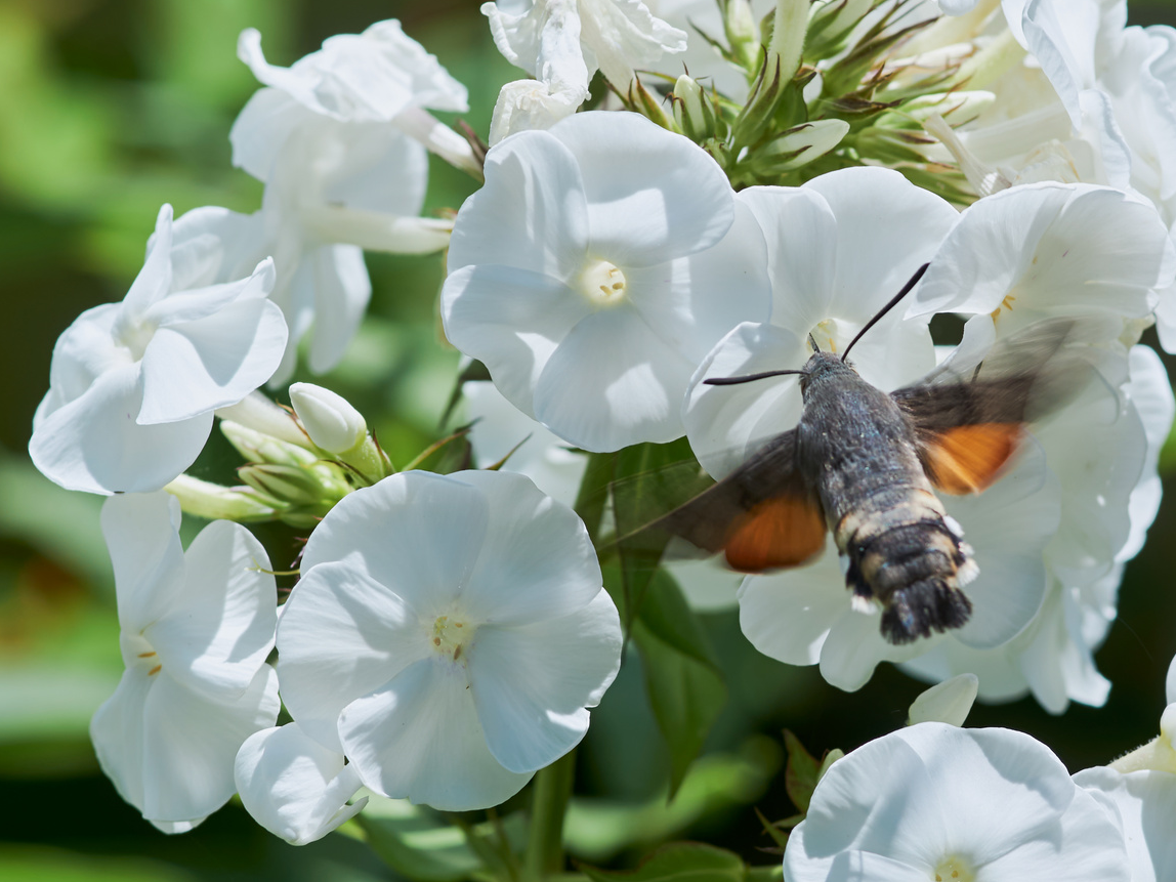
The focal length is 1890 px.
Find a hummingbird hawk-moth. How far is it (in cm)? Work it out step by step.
Position in the image: (883, 472)
Endpoints: (725, 560), (1082, 360)
Size in the image = √((1082 − 725)² + (560 − 360)²) = 409 px
True size ≈ 3.0 cm
Distance = focal length × true size / size in the image = 1890 × 3.0 / 409 = 13.9 cm
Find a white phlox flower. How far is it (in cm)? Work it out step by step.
Position in the image: (1080, 544)
Endpoints: (1017, 698), (1152, 351)
Size in the image = √((1152 − 1017)² + (698 − 351)²) = 372 px
True size ≈ 3.2 cm
Distance = focal length × true size / size in the image = 1890 × 3.2 / 372 = 16.3 cm
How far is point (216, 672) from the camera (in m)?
0.144
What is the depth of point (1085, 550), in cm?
15.6
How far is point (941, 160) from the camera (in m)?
0.164
